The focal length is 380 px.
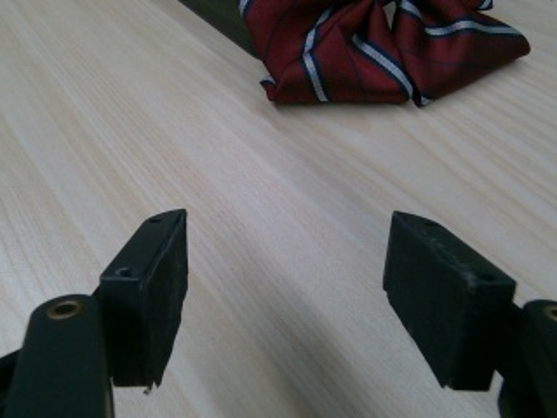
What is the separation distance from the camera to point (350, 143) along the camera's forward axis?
0.181 meters

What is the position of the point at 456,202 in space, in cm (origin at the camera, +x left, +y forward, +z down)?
(-7.6, 16.8, -0.3)

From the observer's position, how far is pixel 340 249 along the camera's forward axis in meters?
0.156

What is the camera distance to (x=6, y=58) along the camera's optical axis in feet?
0.672

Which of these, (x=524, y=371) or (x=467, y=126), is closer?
(x=524, y=371)

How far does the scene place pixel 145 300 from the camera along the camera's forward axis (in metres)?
0.064

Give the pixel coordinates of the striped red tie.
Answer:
(387, 47)

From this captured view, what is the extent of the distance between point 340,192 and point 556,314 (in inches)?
4.13

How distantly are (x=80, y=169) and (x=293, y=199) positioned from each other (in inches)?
3.93

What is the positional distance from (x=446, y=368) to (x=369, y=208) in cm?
9.4

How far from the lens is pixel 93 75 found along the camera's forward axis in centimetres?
19.9

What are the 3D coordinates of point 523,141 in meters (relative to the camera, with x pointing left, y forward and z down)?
(-0.113, 0.184, -0.031)

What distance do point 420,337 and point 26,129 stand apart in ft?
0.644

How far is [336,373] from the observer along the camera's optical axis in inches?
5.29

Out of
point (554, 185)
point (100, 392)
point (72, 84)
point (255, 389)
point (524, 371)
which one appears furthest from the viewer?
point (72, 84)

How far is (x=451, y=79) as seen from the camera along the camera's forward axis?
7.35 inches

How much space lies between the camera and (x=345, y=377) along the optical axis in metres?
0.134

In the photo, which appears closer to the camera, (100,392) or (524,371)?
(100,392)
